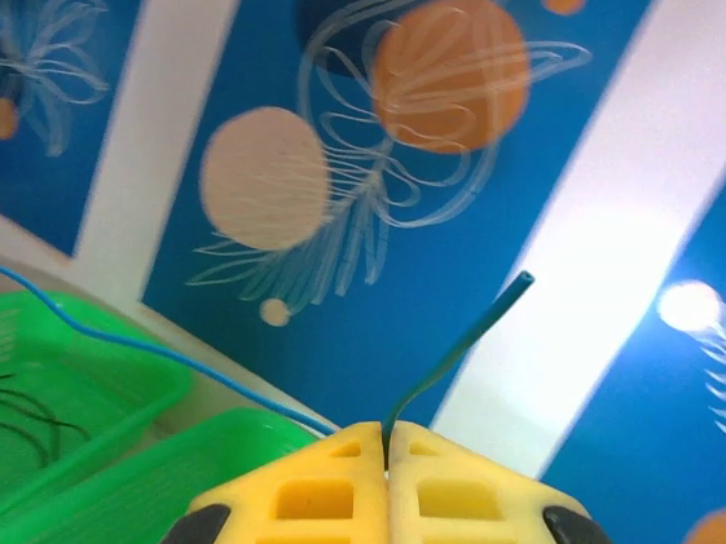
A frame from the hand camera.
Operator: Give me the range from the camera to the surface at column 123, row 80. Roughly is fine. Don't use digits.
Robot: sixty-five centimetres
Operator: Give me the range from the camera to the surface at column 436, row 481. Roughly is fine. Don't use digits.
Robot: seven centimetres
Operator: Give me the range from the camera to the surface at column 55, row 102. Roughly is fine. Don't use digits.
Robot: seventy centimetres
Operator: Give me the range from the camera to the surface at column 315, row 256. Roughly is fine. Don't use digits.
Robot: fifty-nine centimetres
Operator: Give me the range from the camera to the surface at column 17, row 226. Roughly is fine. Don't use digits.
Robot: seventy-five centimetres
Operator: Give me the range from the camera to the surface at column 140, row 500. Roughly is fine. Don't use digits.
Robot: forty-nine centimetres
